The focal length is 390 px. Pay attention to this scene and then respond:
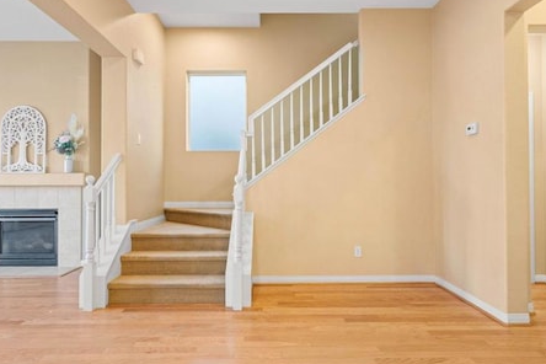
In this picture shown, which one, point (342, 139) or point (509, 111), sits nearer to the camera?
point (509, 111)

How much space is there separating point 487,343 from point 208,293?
2294mm

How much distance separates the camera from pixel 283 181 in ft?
14.7

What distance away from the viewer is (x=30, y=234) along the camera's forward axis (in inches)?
211

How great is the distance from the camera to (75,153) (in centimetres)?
540

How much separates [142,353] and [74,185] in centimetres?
350

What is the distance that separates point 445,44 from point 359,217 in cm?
205

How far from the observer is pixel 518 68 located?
3156mm

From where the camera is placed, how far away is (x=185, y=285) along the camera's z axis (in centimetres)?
360

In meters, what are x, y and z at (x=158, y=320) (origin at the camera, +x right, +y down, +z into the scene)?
(-0.95, 1.14, 3.16)

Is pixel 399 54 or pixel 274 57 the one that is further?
pixel 274 57

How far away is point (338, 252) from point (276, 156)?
1.88 meters

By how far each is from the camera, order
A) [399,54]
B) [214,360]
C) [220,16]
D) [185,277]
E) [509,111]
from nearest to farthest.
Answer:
1. [214,360]
2. [509,111]
3. [185,277]
4. [399,54]
5. [220,16]

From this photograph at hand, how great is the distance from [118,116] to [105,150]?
0.39m

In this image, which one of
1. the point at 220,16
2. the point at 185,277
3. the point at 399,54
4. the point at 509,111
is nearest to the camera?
the point at 509,111

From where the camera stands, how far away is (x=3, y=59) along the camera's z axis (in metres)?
5.47

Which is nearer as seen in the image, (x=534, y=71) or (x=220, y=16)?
(x=534, y=71)

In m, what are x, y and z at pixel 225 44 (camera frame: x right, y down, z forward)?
(-0.71, -2.03, 5.76)

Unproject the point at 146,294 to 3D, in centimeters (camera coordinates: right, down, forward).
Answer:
(-118, 106, 361)

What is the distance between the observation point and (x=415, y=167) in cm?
447

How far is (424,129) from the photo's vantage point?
449 cm

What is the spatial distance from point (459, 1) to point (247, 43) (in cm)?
294

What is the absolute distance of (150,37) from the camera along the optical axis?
498 centimetres
